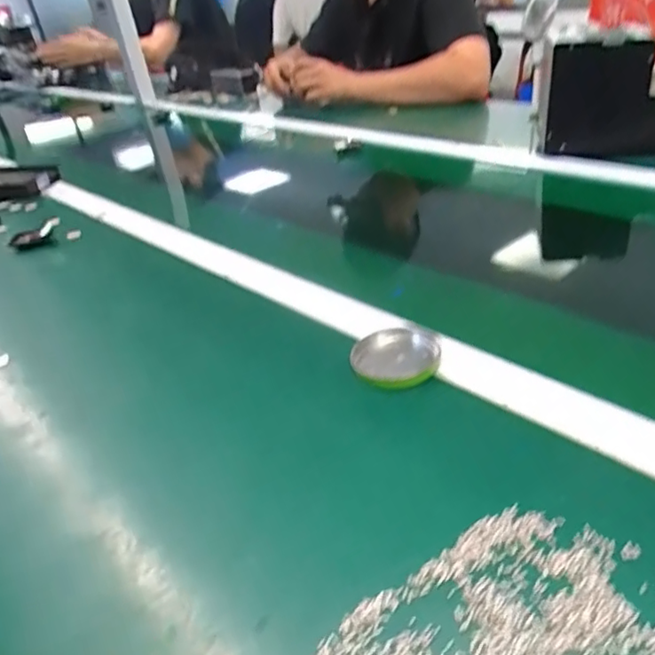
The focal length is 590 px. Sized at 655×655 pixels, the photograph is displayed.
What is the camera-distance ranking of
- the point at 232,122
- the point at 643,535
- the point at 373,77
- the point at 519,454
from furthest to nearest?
the point at 232,122 > the point at 373,77 > the point at 519,454 > the point at 643,535

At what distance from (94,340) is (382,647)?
0.49m

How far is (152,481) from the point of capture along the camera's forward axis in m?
0.63

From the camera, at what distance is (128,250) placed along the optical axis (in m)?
0.70

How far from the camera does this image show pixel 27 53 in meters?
1.91

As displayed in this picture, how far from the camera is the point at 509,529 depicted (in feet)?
0.97

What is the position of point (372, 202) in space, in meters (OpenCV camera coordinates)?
(0.114, -0.308, 1.472)

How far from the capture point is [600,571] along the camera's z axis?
26.6 centimetres

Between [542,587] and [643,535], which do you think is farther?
[643,535]

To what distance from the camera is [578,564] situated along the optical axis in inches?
10.67

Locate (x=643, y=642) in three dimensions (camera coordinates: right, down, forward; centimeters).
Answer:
(13.5, 13.5, 23.5)

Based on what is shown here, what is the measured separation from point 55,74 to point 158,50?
313mm

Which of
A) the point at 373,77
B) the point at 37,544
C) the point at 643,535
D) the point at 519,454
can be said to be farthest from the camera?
the point at 373,77

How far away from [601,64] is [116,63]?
163.1cm

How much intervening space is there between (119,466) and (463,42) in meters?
1.04

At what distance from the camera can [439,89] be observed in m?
1.21

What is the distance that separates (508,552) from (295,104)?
1.24 meters

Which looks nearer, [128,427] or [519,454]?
[519,454]

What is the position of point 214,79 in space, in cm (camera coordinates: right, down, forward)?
(-28.7, -63.7, 158.3)

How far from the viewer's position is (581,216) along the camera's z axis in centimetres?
79.2

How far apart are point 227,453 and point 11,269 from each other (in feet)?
1.24

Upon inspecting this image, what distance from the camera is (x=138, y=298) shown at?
0.62 metres
